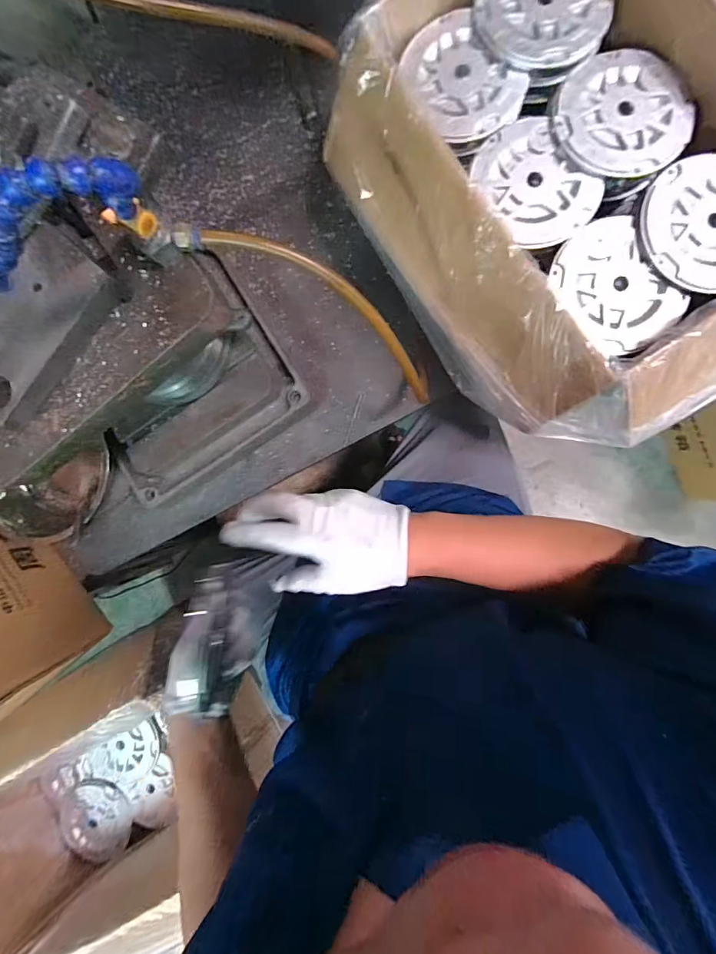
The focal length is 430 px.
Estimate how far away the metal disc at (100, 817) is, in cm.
77.9
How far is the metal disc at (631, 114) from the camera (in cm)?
44.3
